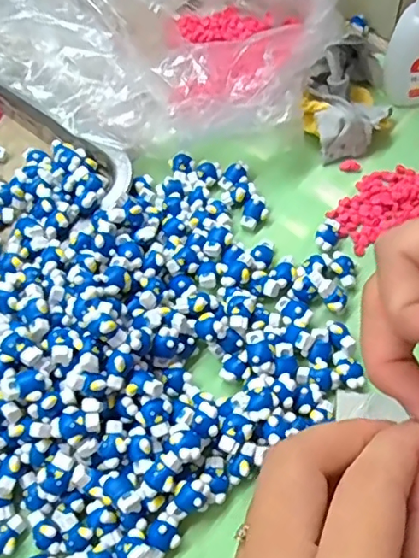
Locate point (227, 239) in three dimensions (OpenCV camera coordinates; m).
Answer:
(0.012, -0.022, 0.316)

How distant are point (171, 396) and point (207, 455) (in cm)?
3.6

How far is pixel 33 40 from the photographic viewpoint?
37.8 cm

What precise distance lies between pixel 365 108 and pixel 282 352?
18.5 cm

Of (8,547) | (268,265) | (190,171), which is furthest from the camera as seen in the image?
(190,171)

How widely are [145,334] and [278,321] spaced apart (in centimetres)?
7.3

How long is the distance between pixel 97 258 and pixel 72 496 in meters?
0.12

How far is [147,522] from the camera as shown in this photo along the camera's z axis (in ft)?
0.83

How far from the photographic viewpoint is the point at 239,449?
25.6 centimetres

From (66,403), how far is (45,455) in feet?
0.09

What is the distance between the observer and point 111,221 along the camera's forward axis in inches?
12.18

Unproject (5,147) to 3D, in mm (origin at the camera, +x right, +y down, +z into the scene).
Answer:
(-139, -90, 390)

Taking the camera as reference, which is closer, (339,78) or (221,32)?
(339,78)

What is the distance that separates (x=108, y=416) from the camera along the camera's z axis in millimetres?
267

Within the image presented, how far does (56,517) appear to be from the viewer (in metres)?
0.26

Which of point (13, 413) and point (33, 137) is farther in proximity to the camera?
point (33, 137)

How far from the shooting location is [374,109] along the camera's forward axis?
0.36 metres

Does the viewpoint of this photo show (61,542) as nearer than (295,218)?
Yes

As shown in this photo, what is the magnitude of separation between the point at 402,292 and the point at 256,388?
0.409 ft

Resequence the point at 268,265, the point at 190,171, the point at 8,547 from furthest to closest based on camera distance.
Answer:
the point at 190,171
the point at 268,265
the point at 8,547

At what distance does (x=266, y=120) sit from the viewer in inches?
12.90

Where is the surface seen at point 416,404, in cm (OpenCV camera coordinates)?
(6.8, 4.1, 16.8)

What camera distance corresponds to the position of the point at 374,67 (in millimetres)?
366
